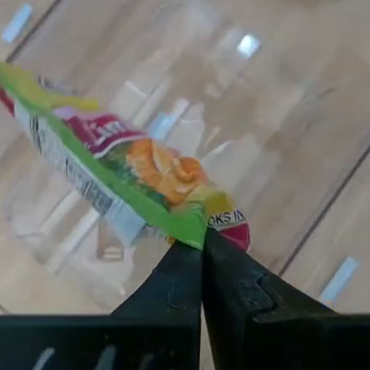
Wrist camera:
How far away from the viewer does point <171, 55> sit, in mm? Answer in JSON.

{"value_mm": 258}

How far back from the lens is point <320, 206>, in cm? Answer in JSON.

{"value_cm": 26.0}

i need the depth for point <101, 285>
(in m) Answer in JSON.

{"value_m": 0.244}

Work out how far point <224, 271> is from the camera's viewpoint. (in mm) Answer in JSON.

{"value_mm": 75}

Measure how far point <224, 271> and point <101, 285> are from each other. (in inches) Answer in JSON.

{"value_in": 7.5}

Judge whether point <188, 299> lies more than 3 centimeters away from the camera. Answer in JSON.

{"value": true}

